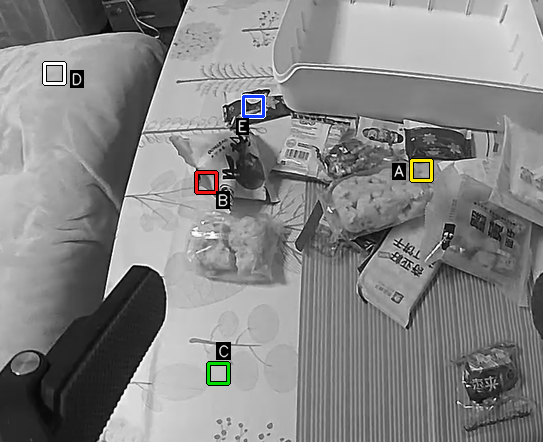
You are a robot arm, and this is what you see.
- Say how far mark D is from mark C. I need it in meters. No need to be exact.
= 0.72
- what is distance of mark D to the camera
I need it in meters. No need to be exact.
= 0.80
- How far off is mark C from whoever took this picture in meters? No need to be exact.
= 0.39
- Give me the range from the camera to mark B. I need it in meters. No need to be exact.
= 0.43
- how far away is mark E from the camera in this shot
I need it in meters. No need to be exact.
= 0.51
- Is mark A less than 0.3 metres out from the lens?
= nope
